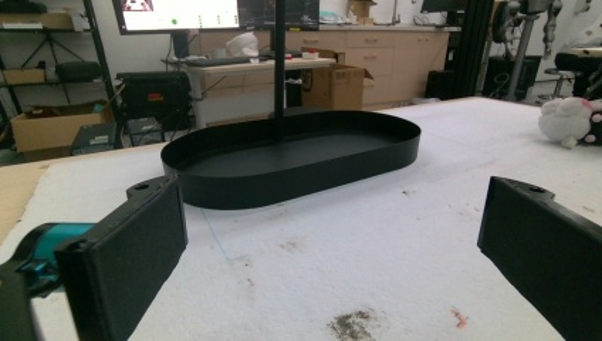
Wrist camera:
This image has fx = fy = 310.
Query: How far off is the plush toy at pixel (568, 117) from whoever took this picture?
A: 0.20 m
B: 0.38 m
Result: B
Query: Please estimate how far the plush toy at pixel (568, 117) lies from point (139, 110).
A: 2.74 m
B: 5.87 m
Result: A
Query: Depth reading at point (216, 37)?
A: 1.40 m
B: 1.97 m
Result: B
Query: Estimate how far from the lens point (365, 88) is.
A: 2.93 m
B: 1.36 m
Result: A
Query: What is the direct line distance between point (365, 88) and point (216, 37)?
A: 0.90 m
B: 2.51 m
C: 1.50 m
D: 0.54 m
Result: C
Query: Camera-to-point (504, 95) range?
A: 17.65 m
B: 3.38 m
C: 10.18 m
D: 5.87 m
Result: B
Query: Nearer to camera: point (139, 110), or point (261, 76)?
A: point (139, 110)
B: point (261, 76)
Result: B
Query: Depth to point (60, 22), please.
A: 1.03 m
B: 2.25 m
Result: B
